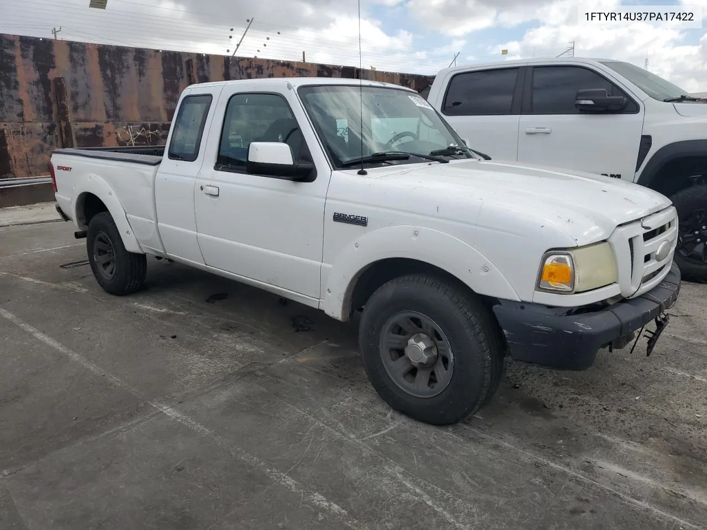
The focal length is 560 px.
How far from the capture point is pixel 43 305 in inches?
205

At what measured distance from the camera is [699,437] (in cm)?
296

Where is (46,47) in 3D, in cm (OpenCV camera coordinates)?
(-602, -425, 1089)

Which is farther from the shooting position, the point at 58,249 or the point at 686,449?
the point at 58,249

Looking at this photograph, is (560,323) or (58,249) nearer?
(560,323)

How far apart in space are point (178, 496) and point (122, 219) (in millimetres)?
3126

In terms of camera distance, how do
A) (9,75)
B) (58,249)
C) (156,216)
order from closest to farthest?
(156,216), (58,249), (9,75)

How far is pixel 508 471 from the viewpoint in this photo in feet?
8.87

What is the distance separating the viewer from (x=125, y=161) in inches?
193

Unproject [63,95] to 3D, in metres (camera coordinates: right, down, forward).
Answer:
(-5.76, -3.37, 11.06)

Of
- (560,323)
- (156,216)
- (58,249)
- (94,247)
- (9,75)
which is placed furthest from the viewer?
(9,75)

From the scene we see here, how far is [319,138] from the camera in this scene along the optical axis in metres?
3.44

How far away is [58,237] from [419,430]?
7222mm

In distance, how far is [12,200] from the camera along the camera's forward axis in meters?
10.8

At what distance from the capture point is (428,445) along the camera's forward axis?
115 inches

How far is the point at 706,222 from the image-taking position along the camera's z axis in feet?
17.0

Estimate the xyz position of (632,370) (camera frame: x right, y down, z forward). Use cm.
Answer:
(188, 71, 374)

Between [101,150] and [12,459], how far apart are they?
3799 mm

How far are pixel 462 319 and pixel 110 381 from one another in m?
2.40

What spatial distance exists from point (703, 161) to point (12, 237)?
895cm

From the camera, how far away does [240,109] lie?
13.2 feet

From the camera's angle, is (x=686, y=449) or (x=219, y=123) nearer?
(x=686, y=449)

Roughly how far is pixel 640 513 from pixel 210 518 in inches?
73.2
